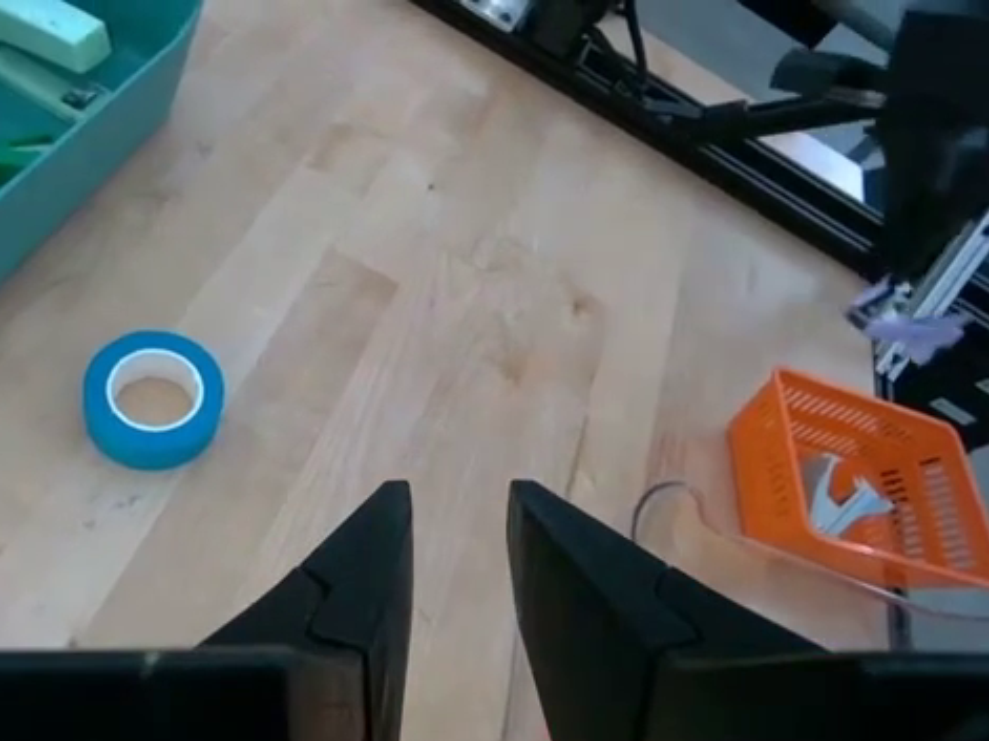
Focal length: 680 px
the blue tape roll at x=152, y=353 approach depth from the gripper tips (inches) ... 8.2
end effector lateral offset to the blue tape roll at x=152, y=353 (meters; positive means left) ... +0.125
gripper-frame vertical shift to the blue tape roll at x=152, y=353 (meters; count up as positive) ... -0.040
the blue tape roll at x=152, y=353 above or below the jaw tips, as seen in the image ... above
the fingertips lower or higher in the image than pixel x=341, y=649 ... higher
